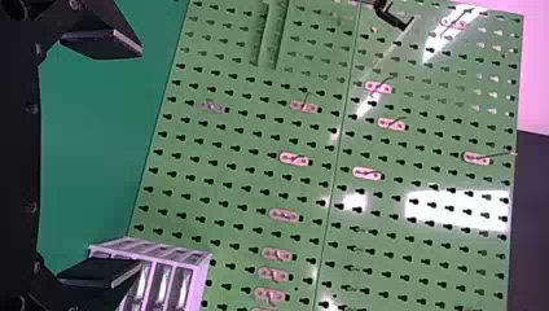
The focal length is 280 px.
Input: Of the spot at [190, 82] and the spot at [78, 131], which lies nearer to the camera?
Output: Should be the spot at [78, 131].
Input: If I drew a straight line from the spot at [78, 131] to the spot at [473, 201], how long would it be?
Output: Straight line: 93.0 cm.
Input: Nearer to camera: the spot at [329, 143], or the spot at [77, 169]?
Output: I'd say the spot at [77, 169].
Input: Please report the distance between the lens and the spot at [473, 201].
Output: Looks like 75.3 cm.
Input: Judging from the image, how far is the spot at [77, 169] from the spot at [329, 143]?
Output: Around 57.1 cm, point to point.
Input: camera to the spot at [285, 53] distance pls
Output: Approximately 79.9 cm.
